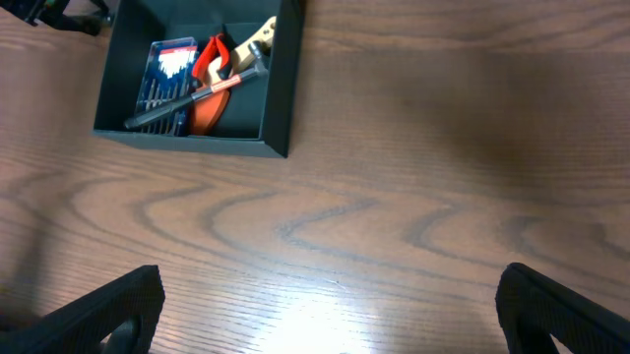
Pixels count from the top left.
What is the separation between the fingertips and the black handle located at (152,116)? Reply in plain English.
331 mm, roughly.
